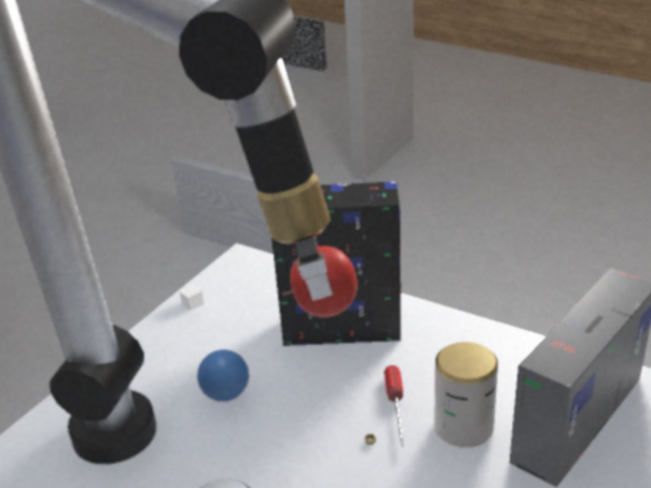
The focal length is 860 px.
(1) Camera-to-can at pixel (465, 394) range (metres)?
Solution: 0.972 meters or so.
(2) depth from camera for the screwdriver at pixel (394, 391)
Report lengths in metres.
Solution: Around 1.084 meters.
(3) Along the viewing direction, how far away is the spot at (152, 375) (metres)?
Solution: The spot at (152, 375) sits about 1.169 meters away.
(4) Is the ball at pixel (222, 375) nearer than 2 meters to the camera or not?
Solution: yes
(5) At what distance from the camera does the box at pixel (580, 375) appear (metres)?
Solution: Somewhere near 0.896 meters.
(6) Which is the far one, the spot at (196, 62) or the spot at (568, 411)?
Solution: That's the spot at (568, 411).
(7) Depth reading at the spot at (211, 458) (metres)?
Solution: Its depth is about 1.033 meters.
